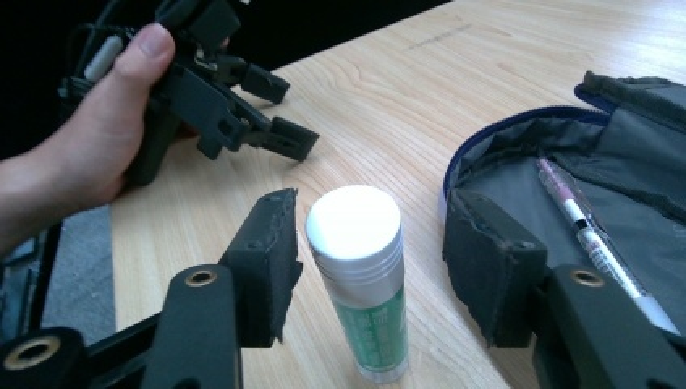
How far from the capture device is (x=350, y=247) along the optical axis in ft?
0.313

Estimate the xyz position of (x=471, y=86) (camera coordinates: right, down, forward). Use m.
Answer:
(0.112, -0.093, 0.303)

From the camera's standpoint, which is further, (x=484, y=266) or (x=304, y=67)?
(x=304, y=67)

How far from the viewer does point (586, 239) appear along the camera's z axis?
0.539ft

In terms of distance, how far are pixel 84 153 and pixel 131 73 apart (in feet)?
0.215

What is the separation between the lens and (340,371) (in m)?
0.158

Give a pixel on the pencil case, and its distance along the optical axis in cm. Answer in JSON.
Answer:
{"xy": [615, 162], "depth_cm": 19.7}

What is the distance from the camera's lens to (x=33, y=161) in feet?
0.765

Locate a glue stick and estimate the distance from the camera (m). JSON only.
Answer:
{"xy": [361, 274], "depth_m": 0.097}

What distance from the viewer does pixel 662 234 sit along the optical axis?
0.170 metres

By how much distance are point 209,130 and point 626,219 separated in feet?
0.777

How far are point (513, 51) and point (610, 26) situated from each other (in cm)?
9.9

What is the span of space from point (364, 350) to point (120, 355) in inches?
3.34

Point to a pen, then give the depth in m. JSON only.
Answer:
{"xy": [583, 219], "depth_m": 0.170}

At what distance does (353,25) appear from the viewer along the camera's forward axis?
2.050 ft

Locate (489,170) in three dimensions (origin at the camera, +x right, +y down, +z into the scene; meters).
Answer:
(0.087, -0.014, 0.208)

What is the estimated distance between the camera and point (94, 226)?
4.043 ft

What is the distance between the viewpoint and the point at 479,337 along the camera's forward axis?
0.157 m

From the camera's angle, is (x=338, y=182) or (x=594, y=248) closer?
(x=594, y=248)
